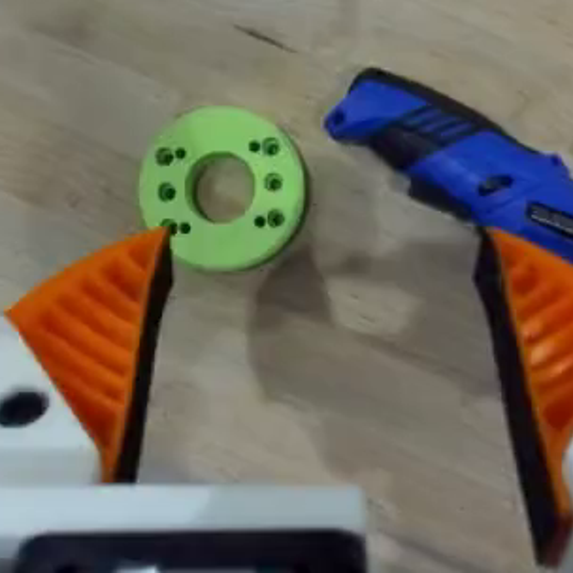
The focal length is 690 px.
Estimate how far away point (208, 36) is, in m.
0.38
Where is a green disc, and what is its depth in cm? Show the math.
Location: (212, 132)
Edge pixels: (167, 131), (281, 246)
Apparent size = √((281 - 167)² + (246 - 131)²) = 162 px
Actual size ≈ 8.6 cm
Depth = focal length × actual size / apparent size = 690 × 8.6 / 162 = 36.6 cm
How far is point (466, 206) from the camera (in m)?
0.34
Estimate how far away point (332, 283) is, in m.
0.37
